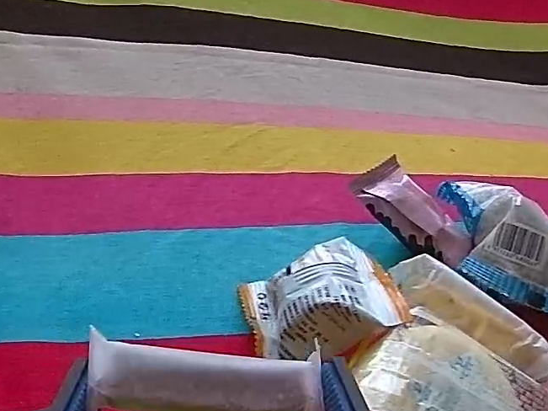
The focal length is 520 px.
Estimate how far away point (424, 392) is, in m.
0.154
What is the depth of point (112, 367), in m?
0.112
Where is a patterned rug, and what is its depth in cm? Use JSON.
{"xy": [21, 109], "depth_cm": 30.9}
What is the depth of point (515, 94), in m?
0.382
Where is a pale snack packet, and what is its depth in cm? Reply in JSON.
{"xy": [334, 300], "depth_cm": 18.1}
